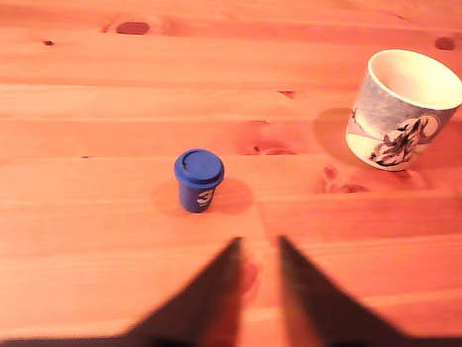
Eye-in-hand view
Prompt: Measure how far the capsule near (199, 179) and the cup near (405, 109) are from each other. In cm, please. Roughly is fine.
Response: Around 18 cm

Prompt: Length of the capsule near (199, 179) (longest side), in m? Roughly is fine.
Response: Around 0.05 m

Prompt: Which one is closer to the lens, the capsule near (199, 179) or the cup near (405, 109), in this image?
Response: The capsule

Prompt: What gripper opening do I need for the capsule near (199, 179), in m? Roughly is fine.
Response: Around 0.03 m

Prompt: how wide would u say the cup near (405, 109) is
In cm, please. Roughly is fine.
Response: Around 7 cm

